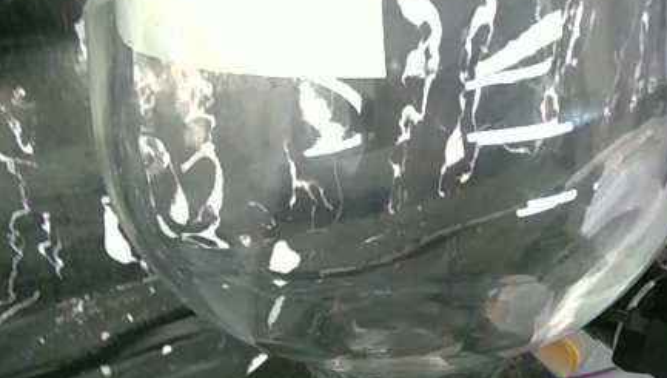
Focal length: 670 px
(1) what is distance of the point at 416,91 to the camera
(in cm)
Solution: 9.8 cm.
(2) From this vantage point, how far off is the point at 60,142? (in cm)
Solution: 25.6 cm.
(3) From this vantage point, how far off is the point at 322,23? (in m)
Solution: 0.098 m.
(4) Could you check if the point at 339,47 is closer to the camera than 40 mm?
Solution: No.
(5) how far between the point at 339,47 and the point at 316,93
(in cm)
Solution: 0.7 cm.
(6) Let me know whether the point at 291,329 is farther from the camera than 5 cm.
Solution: Yes.
